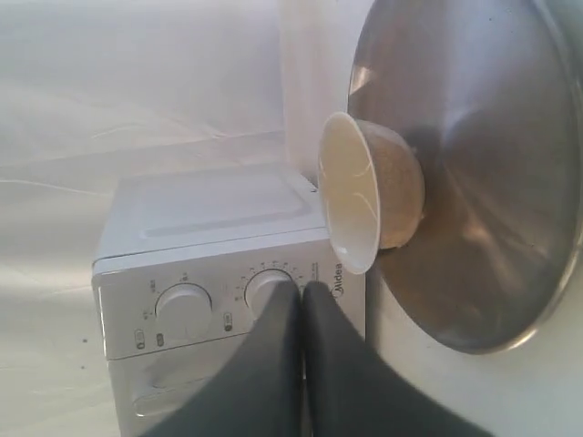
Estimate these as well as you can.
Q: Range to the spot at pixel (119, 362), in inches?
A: roughly 15 in
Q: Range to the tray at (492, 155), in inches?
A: roughly 10 in
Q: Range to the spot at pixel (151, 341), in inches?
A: roughly 15 in
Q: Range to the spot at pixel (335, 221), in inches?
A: roughly 16 in
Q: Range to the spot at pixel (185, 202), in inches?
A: roughly 20 in
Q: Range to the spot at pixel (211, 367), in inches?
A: roughly 16 in
